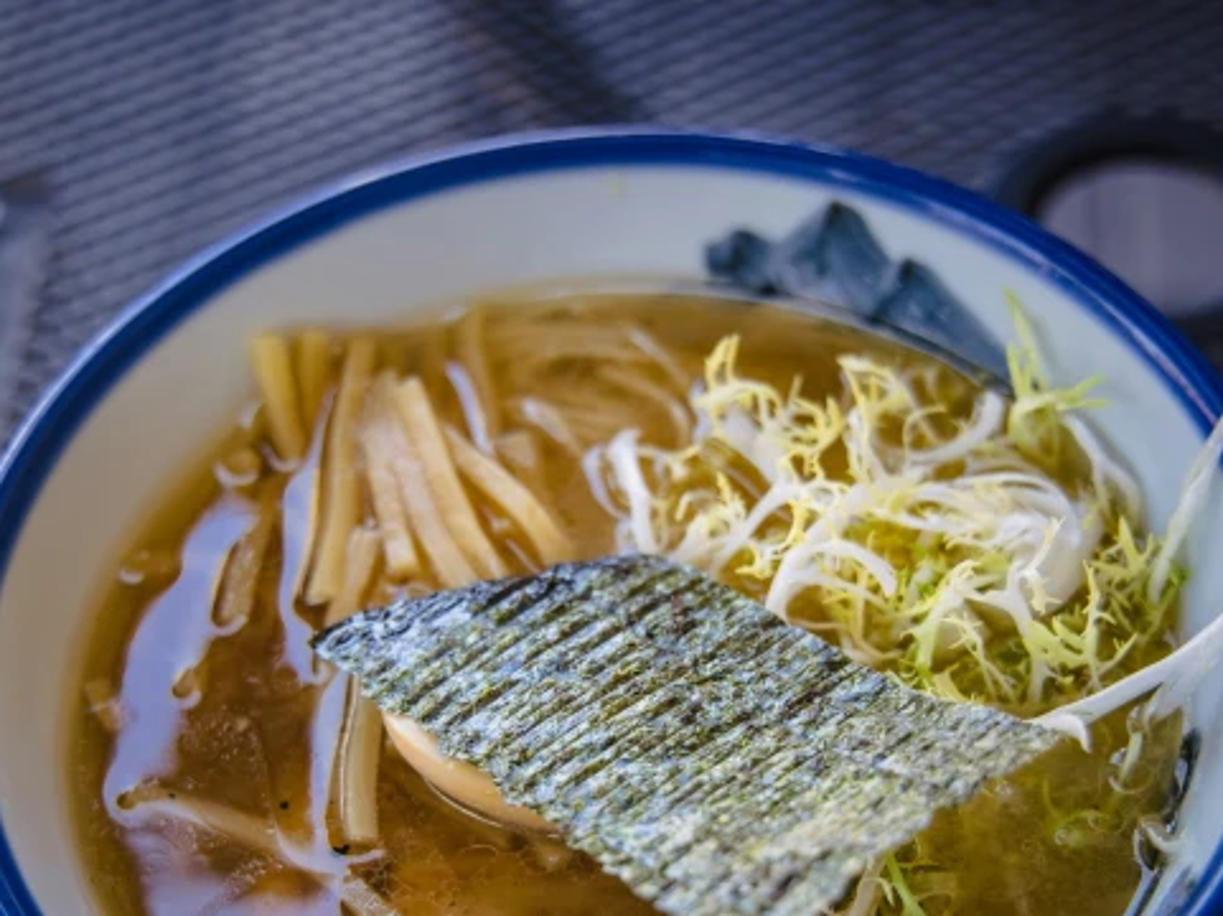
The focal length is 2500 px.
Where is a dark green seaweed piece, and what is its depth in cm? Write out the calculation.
Position in the image: (680, 734)
Opposite edges: (324, 632), (964, 800)
Apparent size = √((964 - 324)² + (800 - 632)²) = 662 px
Physical size ≈ 9.6 cm
Depth = focal length · physical size / apparent size = 2500 · 9.6 / 662 = 36.3 cm
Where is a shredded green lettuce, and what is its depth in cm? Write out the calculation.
Position in the image: (936, 558)
Opposite edges: (692, 395), (1165, 711)
Apparent size = √((1165 - 692)² + (711 - 395)²) = 569 px
Physical size ≈ 9.2 cm
Depth = focal length · physical size / apparent size = 2500 · 9.2 / 569 = 40.4 cm
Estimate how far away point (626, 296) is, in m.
0.464
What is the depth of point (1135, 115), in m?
0.545
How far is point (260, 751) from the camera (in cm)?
40.8
